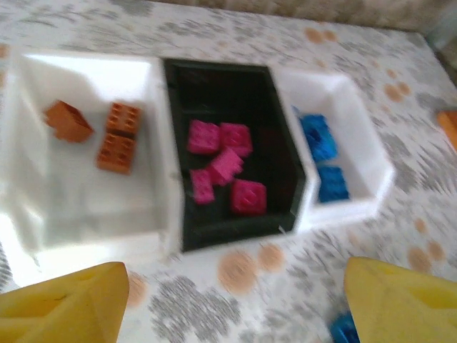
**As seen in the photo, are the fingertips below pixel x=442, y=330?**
Nope.

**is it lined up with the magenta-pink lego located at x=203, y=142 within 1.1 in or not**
Nope.

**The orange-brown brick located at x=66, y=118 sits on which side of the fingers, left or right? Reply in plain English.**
The orange-brown brick located at x=66, y=118 lies to the gripper's left.

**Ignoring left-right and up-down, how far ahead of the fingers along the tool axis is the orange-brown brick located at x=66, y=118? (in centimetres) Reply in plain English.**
Measured along the approach axis, the fingertips are short of the orange-brown brick located at x=66, y=118 by 18.3 cm.

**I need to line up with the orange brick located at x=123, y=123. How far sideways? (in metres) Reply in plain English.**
The sideways correction needed to align the end effector with the orange brick located at x=123, y=123 is 0.114 m to the left.

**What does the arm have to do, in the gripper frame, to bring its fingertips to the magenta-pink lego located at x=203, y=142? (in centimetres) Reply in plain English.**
The hand-frame displacement from the fingertips to the magenta-pink lego located at x=203, y=142 is 3.3 cm to the left, 3.4 cm down and 22.3 cm forward.

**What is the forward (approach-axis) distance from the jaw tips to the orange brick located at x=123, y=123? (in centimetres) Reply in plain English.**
In the pointing direction, the distance still to close between the jaws and the orange brick located at x=123, y=123 is 20.9 cm.

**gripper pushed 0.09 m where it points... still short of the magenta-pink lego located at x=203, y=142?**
Yep.

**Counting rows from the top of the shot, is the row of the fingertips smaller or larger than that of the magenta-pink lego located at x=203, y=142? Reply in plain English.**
The row number is larger for the fingertips.

